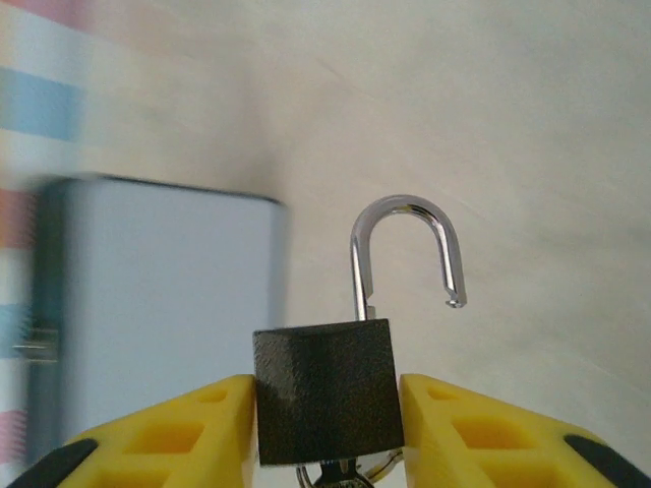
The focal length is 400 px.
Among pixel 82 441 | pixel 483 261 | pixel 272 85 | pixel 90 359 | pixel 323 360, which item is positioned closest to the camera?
pixel 82 441

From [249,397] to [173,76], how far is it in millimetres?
366

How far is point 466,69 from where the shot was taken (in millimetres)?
179

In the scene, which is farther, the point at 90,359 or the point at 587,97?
the point at 90,359

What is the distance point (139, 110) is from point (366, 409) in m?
0.436

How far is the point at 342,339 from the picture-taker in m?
0.089

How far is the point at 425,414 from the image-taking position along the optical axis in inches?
2.81

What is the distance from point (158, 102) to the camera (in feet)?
1.295

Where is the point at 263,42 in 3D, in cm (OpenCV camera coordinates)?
(-4.0, -14.3, 28.0)

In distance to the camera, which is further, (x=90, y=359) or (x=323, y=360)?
(x=90, y=359)

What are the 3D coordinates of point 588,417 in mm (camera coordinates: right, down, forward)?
(99, 63, 146)

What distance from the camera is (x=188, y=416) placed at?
7.2 centimetres

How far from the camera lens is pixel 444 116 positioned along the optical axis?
18.6cm

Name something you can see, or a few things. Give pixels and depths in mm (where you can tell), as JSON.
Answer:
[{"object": "padlock", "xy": [323, 386], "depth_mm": 86}, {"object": "key", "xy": [336, 473]}]

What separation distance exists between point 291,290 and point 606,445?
20.6 cm

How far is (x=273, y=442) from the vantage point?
8.3 centimetres

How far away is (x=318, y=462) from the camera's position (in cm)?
8.1

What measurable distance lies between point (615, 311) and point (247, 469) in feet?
0.443
